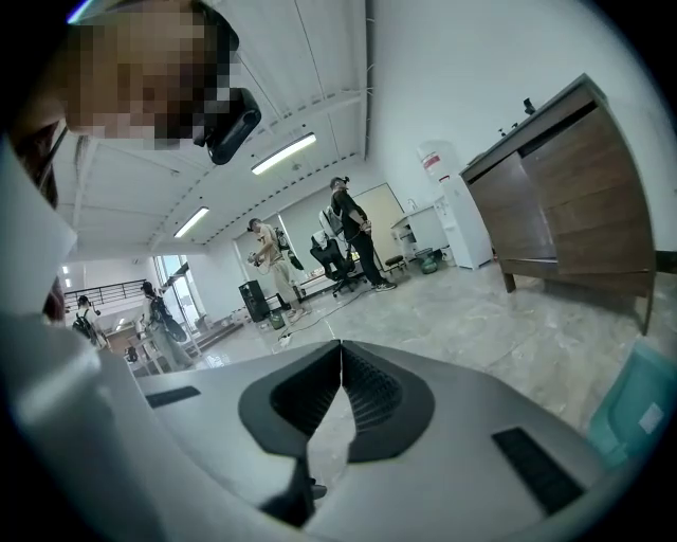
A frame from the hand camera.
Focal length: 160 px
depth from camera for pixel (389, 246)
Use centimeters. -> Its depth is about 351.9 cm.
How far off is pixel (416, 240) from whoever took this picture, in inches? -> Estimated at 83.6 in.
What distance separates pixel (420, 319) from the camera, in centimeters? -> It's roughly 100.1 cm from the lens.
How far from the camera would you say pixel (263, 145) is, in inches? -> Estimated at 91.3 in.
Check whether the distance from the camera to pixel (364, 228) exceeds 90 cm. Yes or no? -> Yes
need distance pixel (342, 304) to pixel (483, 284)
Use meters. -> That's roughly 1.789 m.
